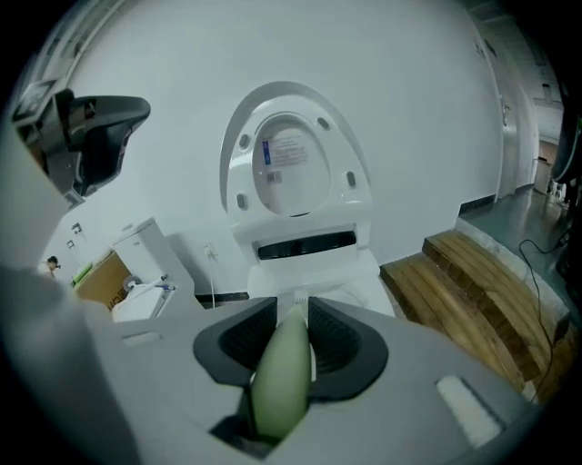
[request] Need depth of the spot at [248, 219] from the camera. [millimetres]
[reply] Somewhere near 352 mm.
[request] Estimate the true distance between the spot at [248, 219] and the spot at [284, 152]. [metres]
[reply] Estimated: 0.236 m.
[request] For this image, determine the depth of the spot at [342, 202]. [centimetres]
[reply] 33.3 cm or so.
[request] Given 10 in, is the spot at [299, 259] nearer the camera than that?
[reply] No.
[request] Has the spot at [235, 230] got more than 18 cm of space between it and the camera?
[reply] Yes.
